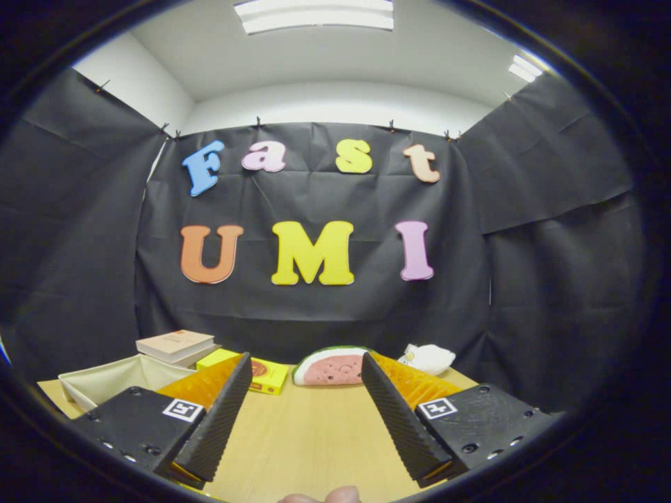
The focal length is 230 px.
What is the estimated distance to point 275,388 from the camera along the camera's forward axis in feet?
1.622

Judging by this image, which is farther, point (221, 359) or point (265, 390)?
point (221, 359)

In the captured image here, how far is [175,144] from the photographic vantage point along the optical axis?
97.9 centimetres

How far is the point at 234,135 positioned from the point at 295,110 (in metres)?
0.487

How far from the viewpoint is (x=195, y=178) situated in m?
0.973

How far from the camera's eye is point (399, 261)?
0.967m

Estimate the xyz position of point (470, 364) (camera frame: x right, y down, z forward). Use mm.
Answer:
(731, 665, 871)

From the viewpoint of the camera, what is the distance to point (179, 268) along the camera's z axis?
0.907 meters

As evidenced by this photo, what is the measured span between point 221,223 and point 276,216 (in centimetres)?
27.5

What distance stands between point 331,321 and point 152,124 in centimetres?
163.4

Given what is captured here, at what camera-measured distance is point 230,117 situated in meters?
1.204

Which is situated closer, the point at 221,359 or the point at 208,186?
the point at 221,359

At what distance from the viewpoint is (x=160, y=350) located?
46.7 centimetres

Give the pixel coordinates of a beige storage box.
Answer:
(100, 381)

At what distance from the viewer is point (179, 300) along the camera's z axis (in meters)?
0.860

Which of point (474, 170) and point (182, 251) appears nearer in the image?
point (182, 251)

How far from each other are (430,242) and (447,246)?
0.112 meters

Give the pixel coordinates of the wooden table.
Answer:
(307, 440)

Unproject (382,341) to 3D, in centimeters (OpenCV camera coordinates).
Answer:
(21.7, 45.3, 90.4)
